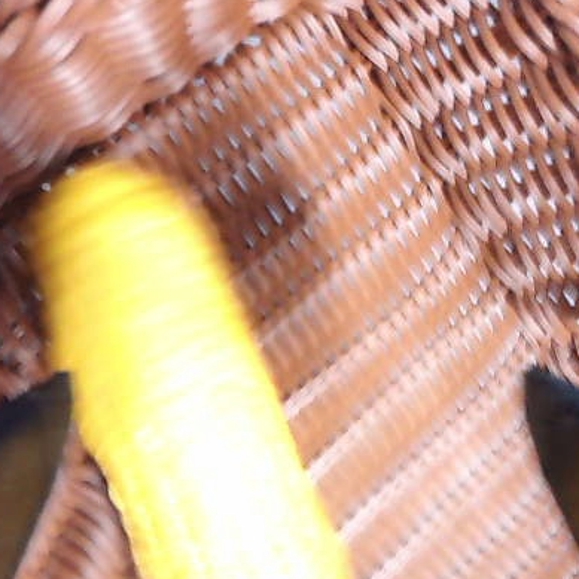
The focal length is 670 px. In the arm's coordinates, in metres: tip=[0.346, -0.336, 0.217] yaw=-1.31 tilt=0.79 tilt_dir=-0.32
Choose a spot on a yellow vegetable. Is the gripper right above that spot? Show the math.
Yellow vegetable: at (177, 410)
Spot straight below the gripper: (172, 411)
Offset right in the picture ≈ 0.002 m
Offset up in the picture ≈ 0.000 m
Picture right, in the arm's axes = (cos(yaw), sin(yaw)) = (cos(-1.31), sin(-1.31)) = (0.258, -0.966)
Picture up, in the arm's axes = (-sin(yaw), cos(yaw)) = (0.966, 0.258)
Move = offset right × picture right + offset up × picture up = 0.002 × (0.258, -0.966) + 0.000 × (0.966, 0.258) = (0.001, -0.002) m
Goal = tip + move = (0.346, -0.336) + (0.001, -0.002) = (0.347, -0.338) m
Distance to move = √(0.001² + (-0.002)²) = 0.002 m
Lined up (within 0.02 m)? 0.002 < 0.02, so yes
